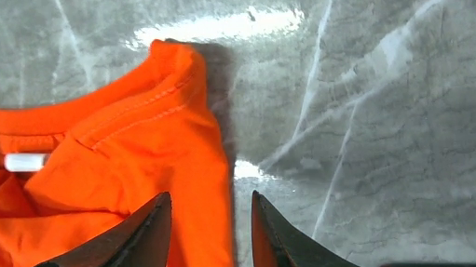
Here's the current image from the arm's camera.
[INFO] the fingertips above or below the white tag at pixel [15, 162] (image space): below
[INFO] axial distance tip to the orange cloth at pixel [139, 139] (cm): 3.3
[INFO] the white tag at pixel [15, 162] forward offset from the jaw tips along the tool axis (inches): 1.8
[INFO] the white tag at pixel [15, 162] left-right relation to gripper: left
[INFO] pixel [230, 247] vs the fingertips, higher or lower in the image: lower
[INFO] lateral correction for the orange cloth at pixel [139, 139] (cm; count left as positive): 3.4
